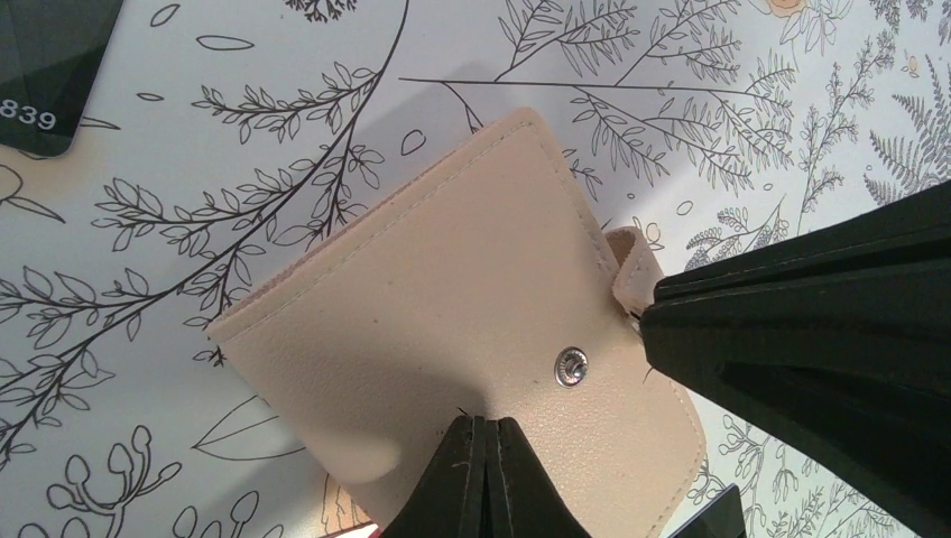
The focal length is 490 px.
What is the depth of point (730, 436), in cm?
16.8
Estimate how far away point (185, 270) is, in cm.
8.5
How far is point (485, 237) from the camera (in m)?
0.095
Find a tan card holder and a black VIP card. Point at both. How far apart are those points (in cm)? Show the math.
Tan card holder: at (414, 325), depth ≈ 8.9 cm
Black VIP card: at (54, 30), depth ≈ 7.5 cm
Difference in the image plane ≈ 7.2 cm
Depth difference = 8.9 - 7.5 = 1.4 cm
Total distance = sqrt(difference in the image plane^2 + depth difference^2) = sqrt(7.2^2 + 1.4^2) = 7.3 cm
